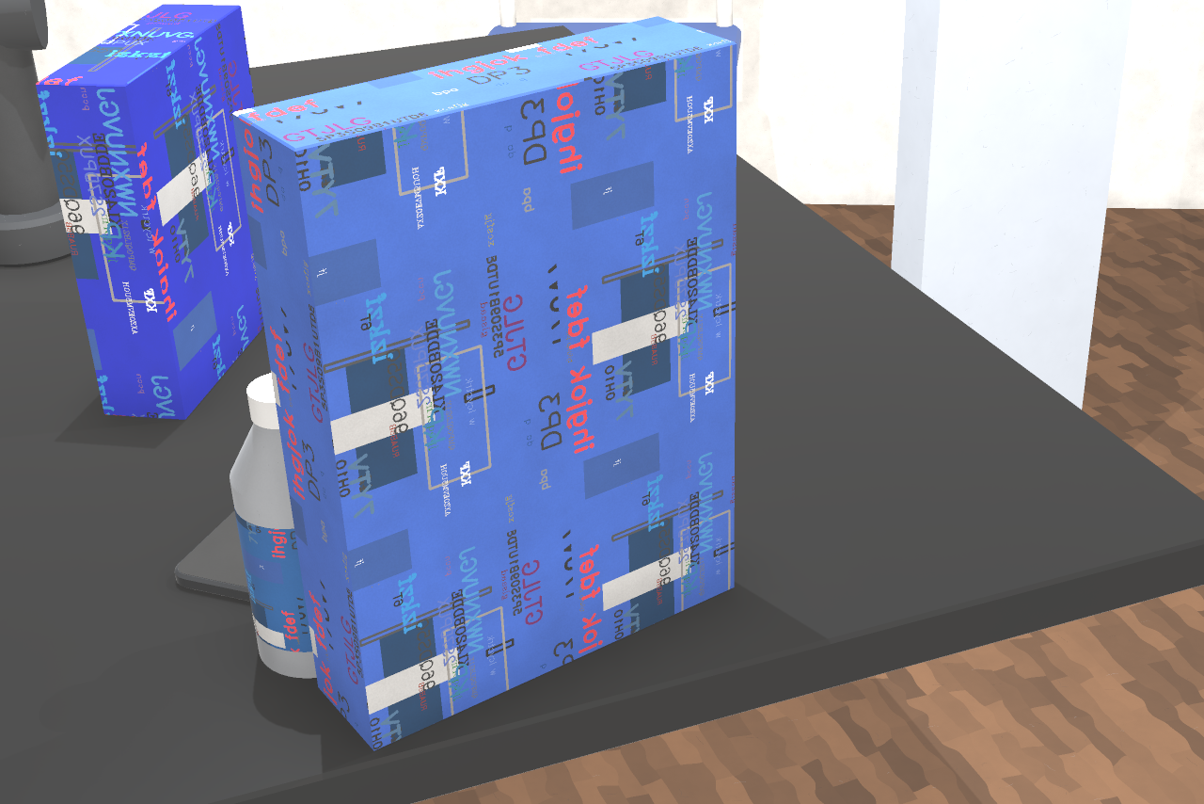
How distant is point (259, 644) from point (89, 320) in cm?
28.6

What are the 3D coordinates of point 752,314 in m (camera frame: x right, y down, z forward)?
(0.099, -0.058, 1.066)

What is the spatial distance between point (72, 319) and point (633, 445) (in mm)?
539

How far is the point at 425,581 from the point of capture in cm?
67.6

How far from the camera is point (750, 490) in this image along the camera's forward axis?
34.40 inches

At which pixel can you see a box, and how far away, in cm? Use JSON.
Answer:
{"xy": [158, 204], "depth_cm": 91.3}

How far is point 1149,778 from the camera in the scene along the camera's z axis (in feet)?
5.80

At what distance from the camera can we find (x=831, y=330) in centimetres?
104.1

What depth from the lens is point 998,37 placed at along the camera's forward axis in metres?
1.88

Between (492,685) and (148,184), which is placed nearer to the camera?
(492,685)

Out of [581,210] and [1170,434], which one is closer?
[581,210]

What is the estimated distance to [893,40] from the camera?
121.94 inches

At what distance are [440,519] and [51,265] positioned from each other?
2.072 feet

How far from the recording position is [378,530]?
0.65 meters

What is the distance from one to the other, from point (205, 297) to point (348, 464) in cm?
38.9

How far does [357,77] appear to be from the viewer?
1.56 meters

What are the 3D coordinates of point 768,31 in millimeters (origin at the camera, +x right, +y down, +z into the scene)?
(322, -717, 3118)

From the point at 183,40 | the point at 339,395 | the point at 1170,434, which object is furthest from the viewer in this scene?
the point at 1170,434
